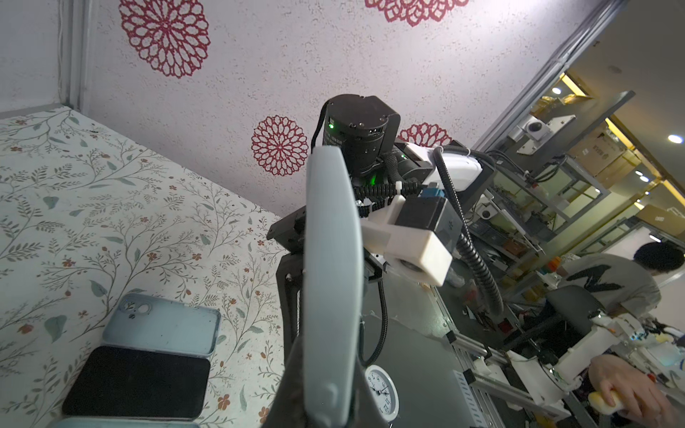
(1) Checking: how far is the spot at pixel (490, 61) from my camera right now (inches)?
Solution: Maybe 23.7 in.
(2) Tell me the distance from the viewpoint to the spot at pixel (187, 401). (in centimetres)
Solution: Around 31.9 cm.
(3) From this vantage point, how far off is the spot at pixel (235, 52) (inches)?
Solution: Looks like 23.8 in.
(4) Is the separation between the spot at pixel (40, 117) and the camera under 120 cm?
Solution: Yes.
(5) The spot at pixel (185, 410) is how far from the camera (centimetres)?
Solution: The camera is 31.2 cm from the spot at pixel (185, 410).
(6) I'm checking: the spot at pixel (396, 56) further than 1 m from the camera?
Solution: No.
